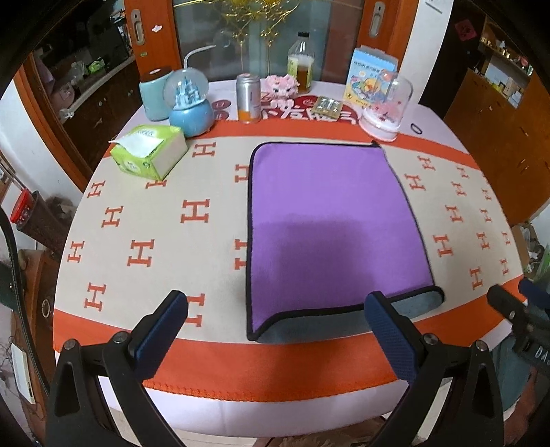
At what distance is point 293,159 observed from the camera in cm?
36.6

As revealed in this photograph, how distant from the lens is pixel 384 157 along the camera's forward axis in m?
0.387

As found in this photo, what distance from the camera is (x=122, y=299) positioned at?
240 mm

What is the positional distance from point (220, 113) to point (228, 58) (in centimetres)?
32.9

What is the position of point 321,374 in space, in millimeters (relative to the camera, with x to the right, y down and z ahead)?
(58, 173, 211)

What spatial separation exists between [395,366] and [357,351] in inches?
7.38

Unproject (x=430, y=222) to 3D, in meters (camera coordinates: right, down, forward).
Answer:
(0.298, -0.020, 0.323)

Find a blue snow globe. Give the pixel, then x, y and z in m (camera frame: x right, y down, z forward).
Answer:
(191,106), at (-0.165, -0.253, 0.347)

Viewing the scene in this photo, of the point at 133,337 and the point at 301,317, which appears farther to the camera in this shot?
the point at 301,317

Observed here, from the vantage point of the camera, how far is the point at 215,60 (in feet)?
1.762

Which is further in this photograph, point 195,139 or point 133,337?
point 195,139

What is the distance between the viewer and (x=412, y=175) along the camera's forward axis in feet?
1.243

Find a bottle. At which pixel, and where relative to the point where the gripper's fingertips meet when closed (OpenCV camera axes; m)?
[301, 66], offset (0.074, -0.482, 0.307)

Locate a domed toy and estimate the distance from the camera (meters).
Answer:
[386, 109], 0.372 meters

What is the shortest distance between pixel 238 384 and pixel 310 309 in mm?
129

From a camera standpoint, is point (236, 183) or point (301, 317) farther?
point (236, 183)

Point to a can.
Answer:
(248,98)

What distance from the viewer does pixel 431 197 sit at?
35.3 cm

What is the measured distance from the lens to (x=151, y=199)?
0.322 metres

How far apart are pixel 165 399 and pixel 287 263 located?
0.828 ft

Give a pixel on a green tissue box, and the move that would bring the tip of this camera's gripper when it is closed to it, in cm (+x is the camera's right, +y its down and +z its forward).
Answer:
(148,151), offset (-21.2, -17.2, 16.4)

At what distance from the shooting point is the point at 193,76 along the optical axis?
31.6 cm

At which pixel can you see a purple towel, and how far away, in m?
(330, 223), 0.307 m
